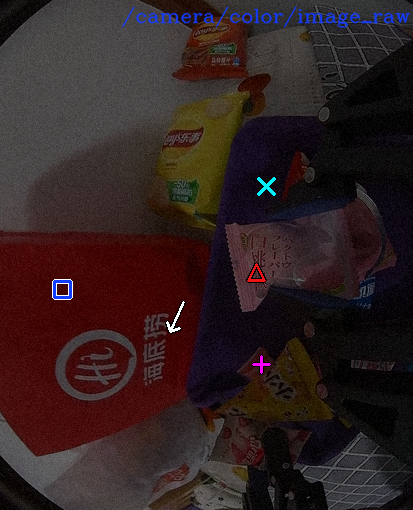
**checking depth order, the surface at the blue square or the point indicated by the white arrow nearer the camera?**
I'd say the surface at the blue square.

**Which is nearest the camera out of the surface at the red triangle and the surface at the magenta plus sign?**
The nearer one is the surface at the red triangle.

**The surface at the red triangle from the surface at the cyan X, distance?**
4.8 in or so.

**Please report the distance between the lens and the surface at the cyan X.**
The surface at the cyan X sits about 7.8 in away.

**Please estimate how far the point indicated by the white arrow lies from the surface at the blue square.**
The distance is about 4.7 in.

